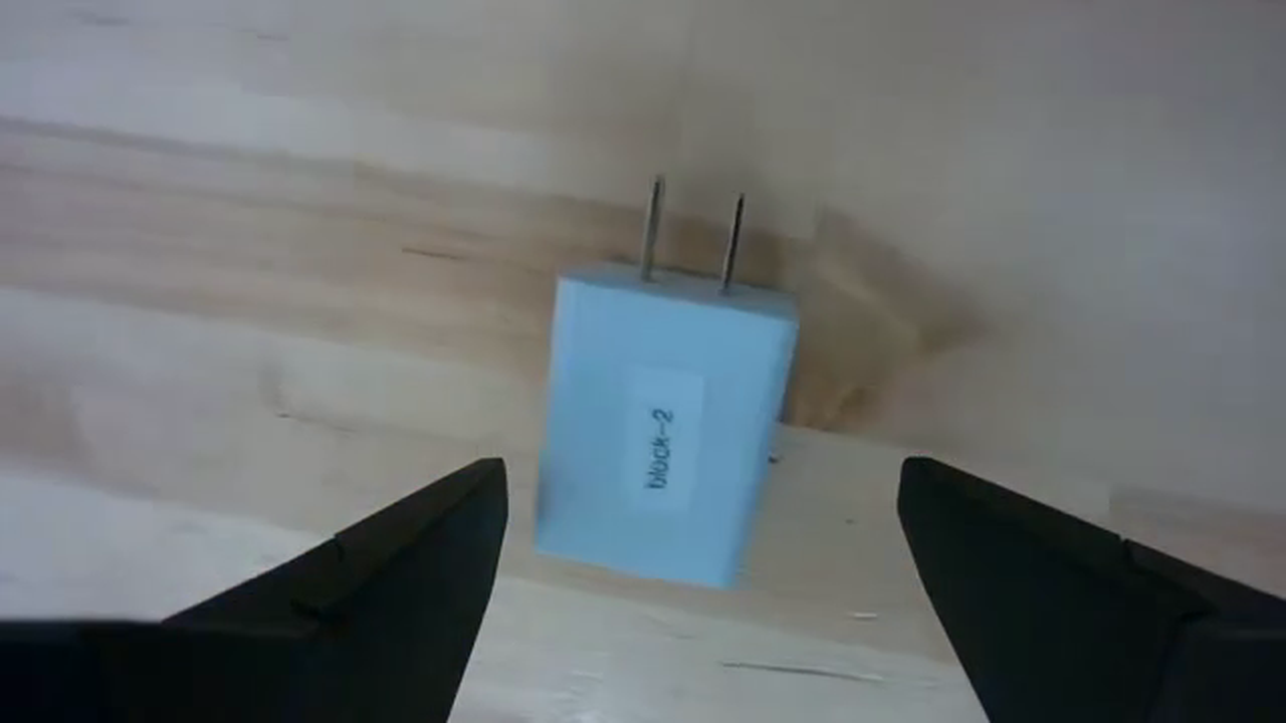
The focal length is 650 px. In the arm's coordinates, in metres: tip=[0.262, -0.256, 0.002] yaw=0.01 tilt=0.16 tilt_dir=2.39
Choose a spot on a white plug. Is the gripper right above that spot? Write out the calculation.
White plug: pixel (672, 344)
Where the gripper would land: (709, 481)
Offset right in the picture ≈ -0.006 m
Offset up in the picture ≈ 0.026 m
Picture right, in the arm's axes = (cos(yaw), sin(yaw)) = (cos(0.01), sin(0.01)) = (1.000, 0.010)
Picture up, in the arm's axes = (-sin(yaw), cos(yaw)) = (-0.010, 1.000)
Move = offset right × picture right + offset up × picture up = -0.006 × (1.000, 0.010) + 0.026 × (-0.010, 1.000) = (-0.006, 0.026) m
Goal = tip + move = (0.262, -0.256) + (-0.006, 0.026) = (0.256, -0.230) m
Distance to move = √((-0.006)² + 0.026²) = 0.027 m
Lined up (within 0.02 m)? 0.027 ≥ 0.02, so no
